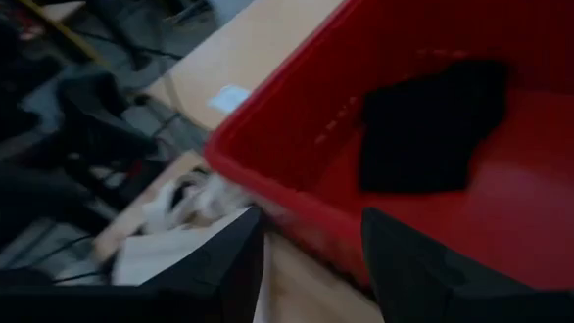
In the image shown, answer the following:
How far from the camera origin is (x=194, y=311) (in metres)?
0.047

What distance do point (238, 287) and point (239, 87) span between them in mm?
811

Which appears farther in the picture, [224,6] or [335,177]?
[224,6]

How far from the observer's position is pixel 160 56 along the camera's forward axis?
3.377 meters

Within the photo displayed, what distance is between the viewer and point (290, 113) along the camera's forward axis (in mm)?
433

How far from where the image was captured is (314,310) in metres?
0.455

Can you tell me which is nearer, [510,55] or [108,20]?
[510,55]

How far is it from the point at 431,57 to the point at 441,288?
0.553 metres

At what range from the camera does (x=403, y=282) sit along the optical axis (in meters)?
0.077

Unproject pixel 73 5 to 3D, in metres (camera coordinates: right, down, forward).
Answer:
(-2.030, -1.487, 2.998)

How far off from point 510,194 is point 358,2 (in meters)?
0.334

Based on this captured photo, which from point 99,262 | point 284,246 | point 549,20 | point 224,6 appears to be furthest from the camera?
point 224,6

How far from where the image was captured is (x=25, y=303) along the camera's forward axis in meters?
0.035

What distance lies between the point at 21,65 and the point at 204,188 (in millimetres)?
443

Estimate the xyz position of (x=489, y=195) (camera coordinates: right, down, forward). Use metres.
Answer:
(0.265, 0.044, 0.415)

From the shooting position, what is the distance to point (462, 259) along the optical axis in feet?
0.227

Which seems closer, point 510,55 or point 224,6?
point 510,55

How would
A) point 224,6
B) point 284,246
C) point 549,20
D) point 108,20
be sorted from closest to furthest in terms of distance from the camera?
point 549,20
point 284,246
point 224,6
point 108,20

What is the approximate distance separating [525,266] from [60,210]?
0.441m

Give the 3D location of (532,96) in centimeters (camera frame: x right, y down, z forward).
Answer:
(36.7, -9.7, 47.5)

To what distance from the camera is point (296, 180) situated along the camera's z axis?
1.593 ft

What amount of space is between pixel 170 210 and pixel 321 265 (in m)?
0.323

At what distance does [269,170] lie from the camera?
43.8 centimetres
